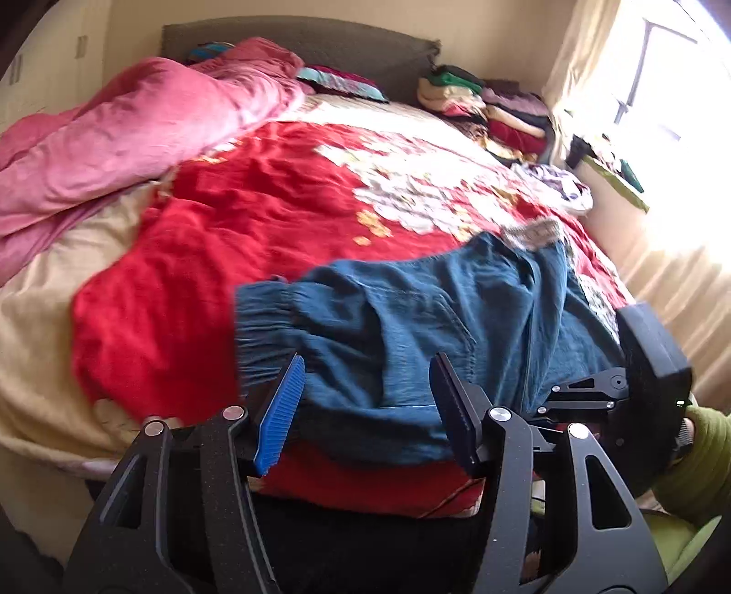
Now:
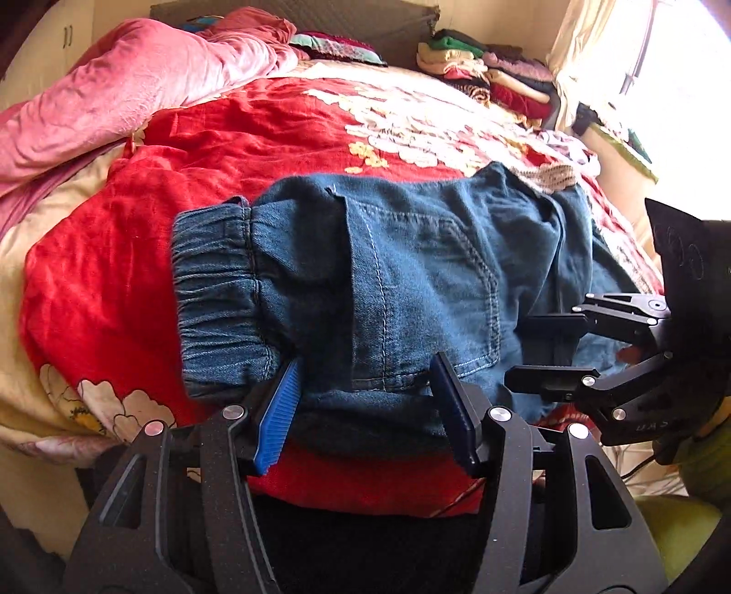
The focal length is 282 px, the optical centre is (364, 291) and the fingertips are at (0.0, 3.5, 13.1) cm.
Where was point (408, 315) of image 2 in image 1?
[407, 367]
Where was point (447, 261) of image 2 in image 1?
[436, 328]
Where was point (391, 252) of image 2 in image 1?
[392, 323]
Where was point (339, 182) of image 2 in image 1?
[355, 268]
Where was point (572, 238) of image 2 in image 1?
[545, 296]
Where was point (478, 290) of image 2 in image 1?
[459, 350]
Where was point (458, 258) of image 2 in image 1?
[445, 326]
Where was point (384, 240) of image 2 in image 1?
[387, 314]
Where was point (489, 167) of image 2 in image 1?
[478, 237]
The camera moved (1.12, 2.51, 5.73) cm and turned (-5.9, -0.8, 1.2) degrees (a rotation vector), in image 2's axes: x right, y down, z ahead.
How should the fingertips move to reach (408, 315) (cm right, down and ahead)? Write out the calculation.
Match in image 1: (407, 367)
Lens distortion: too large to triangulate
Depth by eye ≈ 12.5 cm
Right of the camera = (x - centre x) · depth / focal length = (408 - 364) · 12.5 / 282 = 2.0 cm
Down from the camera = (y - centre y) · depth / focal length = (315 - 291) · 12.5 / 282 = 1.1 cm
From the fingertips = (right, down, depth) - fingertips = (2.0, 1.1, 12.5) - (0.0, 3.5, 13.1) = (2.0, -2.4, -0.6) cm
If I closed now, would that point be between the fingertips? no
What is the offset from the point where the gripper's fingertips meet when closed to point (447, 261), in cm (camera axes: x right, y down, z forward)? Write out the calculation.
Match in image 1: (436, 328)
Lens distortion: too large to triangulate
Depth by eye ≈ 17.6 cm
Right of the camera ≈ 5.4 cm
Down from the camera ≈ -2.0 cm
From the fingertips = (right, down, depth) - fingertips = (5.4, -2.0, 17.6) - (0.0, 3.5, 13.1) = (5.4, -5.5, 4.5) cm
If I closed now, would that point be between the fingertips? no
